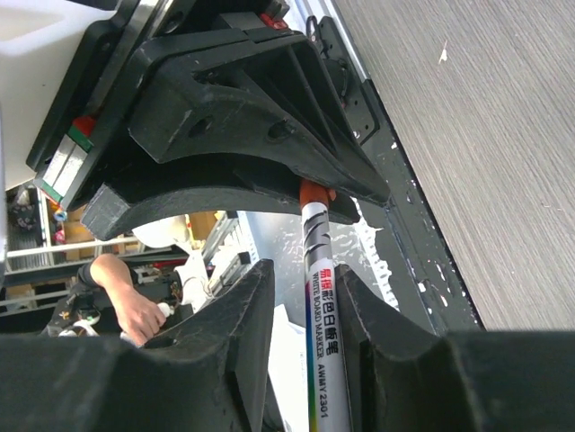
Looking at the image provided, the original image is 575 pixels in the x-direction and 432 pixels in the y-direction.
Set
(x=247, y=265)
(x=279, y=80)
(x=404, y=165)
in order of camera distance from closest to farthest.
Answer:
(x=279, y=80), (x=404, y=165), (x=247, y=265)

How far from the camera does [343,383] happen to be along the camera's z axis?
0.326 ft

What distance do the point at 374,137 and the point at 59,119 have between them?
0.456 m

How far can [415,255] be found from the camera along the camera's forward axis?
18.57 inches

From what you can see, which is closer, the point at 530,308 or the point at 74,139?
the point at 74,139

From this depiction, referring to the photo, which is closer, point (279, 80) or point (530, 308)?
point (279, 80)

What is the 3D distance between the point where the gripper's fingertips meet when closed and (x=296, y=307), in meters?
0.615

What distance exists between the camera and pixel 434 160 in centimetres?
43.2

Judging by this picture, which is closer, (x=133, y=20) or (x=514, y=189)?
(x=133, y=20)

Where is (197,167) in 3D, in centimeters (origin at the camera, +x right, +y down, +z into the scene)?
(-2.9, -1.6, 12.9)

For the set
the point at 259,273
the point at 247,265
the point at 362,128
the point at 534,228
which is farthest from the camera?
the point at 247,265

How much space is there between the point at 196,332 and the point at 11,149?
64 mm

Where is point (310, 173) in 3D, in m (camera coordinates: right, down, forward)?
(0.009, -0.016, 0.143)

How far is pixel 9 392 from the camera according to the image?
0.107ft

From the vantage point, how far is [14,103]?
0.085 meters

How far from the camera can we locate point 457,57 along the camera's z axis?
393 mm

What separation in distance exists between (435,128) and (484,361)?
0.438m

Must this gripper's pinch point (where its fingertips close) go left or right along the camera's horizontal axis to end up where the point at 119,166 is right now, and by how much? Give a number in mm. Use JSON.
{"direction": "left", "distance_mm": 53}

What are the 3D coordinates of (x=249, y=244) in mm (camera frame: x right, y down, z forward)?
(-86, 65, 899)

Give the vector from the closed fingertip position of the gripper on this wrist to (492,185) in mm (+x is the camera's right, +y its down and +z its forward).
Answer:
(199, -50, 226)

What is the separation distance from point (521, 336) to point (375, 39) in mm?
523

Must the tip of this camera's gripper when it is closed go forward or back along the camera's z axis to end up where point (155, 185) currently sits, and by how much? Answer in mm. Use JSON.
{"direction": "back", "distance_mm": 33}

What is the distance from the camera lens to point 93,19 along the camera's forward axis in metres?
0.086

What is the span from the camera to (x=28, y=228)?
143.25 inches

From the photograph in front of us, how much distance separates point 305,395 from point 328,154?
677mm

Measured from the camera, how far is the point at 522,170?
0.347m

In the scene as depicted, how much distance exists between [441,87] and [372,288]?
0.279 m
